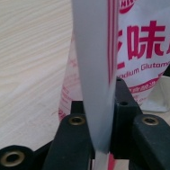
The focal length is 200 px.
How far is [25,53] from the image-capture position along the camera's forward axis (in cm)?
27.0

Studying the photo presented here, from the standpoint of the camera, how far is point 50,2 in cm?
36.4

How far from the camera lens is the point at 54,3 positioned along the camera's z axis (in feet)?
1.197

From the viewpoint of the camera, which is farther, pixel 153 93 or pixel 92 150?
pixel 153 93

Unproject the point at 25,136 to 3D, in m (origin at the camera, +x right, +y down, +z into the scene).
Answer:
(-0.060, 0.052, 0.196)

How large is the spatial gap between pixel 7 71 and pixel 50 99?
6.7 centimetres

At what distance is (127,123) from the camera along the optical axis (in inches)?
3.14

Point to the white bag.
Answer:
(96, 74)

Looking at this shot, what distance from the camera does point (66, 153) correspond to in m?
0.060

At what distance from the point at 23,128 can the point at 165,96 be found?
0.158 metres

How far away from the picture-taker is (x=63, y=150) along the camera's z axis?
6.2 centimetres

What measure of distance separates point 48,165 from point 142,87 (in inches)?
4.28

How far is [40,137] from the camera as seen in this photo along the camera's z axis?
197mm

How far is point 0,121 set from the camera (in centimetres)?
20.2

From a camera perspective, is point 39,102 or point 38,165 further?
point 39,102

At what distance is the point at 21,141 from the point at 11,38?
0.160 m

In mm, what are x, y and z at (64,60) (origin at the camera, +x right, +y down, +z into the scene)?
(-28, -33, 273)

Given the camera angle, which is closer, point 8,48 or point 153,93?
point 153,93
